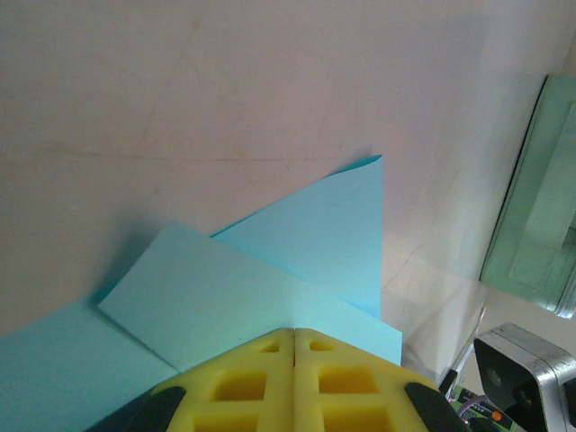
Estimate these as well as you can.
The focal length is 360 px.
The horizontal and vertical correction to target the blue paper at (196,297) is 0.7 inches left and 1.2 inches up.
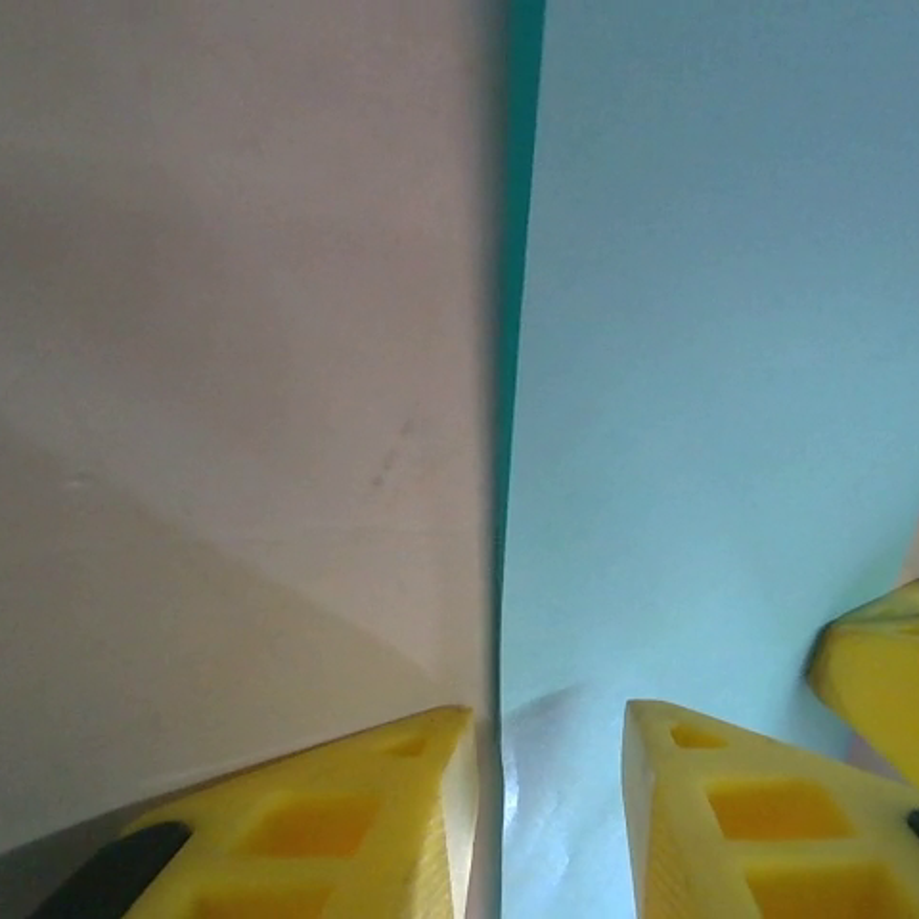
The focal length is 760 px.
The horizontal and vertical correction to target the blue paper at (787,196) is 1.0 inches right and 2.4 inches up.
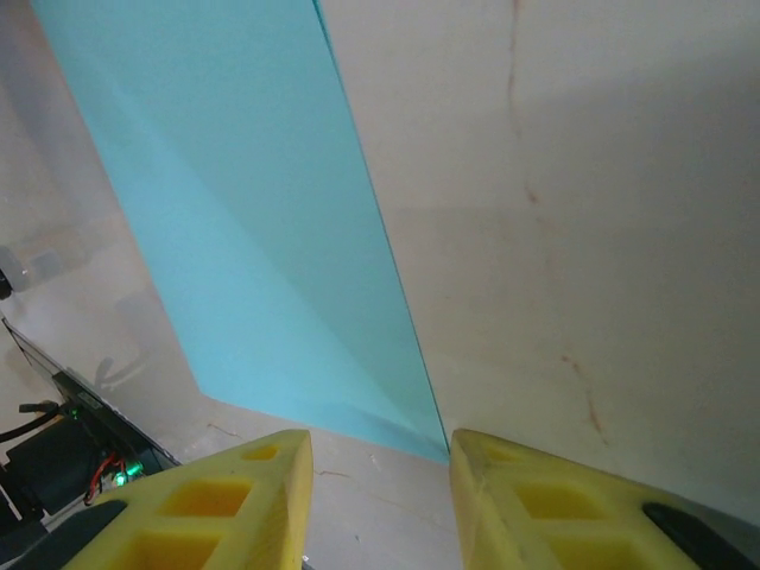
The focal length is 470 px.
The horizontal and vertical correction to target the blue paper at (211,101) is 1.4 inches left and 2.5 inches up.
